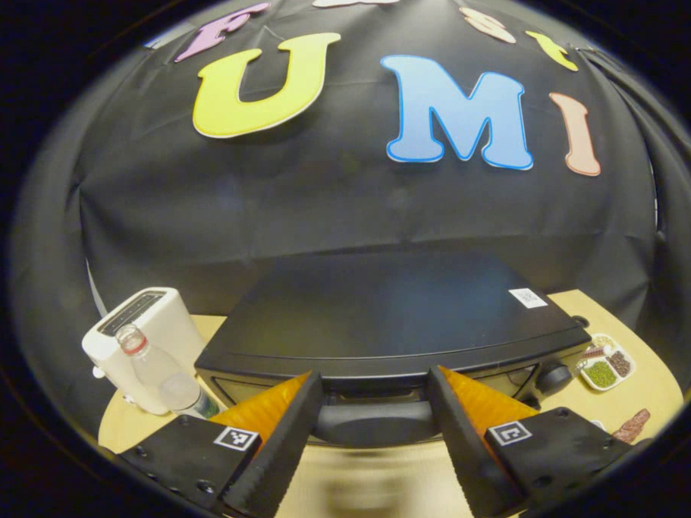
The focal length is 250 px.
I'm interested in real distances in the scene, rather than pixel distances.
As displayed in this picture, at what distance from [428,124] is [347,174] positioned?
0.676 feet

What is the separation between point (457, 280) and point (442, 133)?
358 mm

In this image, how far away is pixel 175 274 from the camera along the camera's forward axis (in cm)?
52.0

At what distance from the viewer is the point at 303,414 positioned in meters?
0.095

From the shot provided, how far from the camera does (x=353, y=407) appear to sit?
0.388ft

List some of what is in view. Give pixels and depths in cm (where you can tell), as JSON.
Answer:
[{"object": "clear bottle", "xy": [162, 374]}, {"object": "black oven", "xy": [390, 324], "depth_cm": 18.5}, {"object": "knob", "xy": [553, 378], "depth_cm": 12.7}, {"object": "handle", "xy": [371, 423], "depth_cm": 10.8}, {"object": "white toaster", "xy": [172, 323], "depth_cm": 33.5}]

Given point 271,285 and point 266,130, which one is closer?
point 271,285

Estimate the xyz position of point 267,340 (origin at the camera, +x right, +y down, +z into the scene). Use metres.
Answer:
(-0.064, 0.073, 0.177)

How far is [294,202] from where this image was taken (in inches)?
17.87

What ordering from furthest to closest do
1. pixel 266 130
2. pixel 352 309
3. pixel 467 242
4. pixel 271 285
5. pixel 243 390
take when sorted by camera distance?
pixel 467 242
pixel 266 130
pixel 271 285
pixel 352 309
pixel 243 390

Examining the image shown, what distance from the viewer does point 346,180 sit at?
1.439ft

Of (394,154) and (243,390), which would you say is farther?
(394,154)

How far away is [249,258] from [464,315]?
17.54 inches

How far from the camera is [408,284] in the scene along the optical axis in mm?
251

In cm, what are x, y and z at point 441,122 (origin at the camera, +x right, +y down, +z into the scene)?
(18.3, -31.7, 38.9)

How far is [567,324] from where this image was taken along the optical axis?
0.140 meters

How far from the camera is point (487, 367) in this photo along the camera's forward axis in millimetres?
127

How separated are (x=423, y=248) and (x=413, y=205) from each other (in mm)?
103
